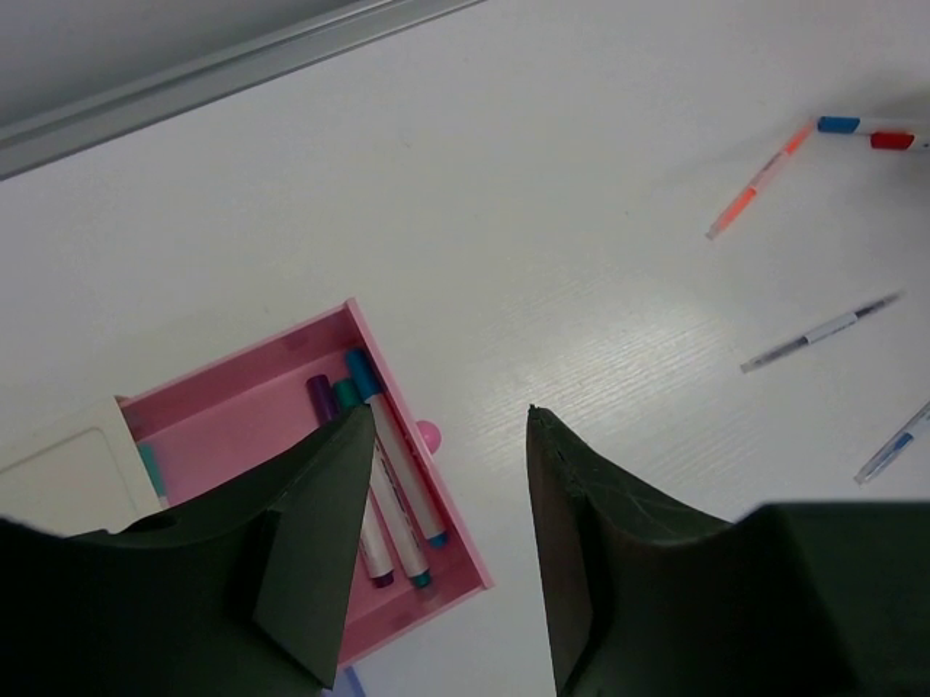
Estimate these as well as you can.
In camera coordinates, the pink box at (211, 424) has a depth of 321mm.
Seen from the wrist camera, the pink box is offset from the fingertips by 139mm to the left.
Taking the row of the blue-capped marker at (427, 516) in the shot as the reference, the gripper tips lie above it.
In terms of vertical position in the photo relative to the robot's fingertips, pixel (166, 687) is further down.
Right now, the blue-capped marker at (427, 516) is 184mm from the gripper tips.
